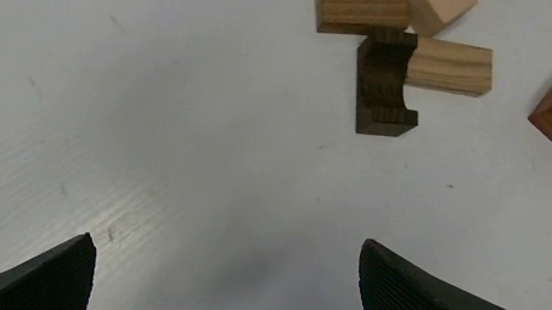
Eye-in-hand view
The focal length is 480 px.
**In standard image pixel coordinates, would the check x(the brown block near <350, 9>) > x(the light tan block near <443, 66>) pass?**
No.

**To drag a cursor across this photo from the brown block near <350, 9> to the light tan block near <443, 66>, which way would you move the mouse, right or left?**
Right.

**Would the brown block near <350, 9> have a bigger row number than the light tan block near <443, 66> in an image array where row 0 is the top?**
No.

